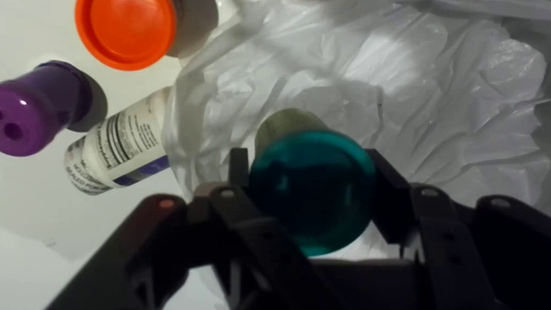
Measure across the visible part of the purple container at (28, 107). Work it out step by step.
Actual size ≈ 4.1 cm
Edges: (19, 77), (51, 140)
Apparent size = √((51 − 19)² + (140 − 77)²) = 71 px
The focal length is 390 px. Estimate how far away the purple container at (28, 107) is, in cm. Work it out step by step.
Distance from the camera = focal length × actual size ÷ apparent size = 390 × 4.1 ÷ 71 = 22.5 cm
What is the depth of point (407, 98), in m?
0.24
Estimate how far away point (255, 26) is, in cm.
22.7
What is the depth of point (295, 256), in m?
0.09
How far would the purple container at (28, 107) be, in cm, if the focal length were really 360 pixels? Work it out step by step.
Distance from the camera = focal length × actual size ÷ apparent size = 360 × 4.1 ÷ 71 = 20.8 cm
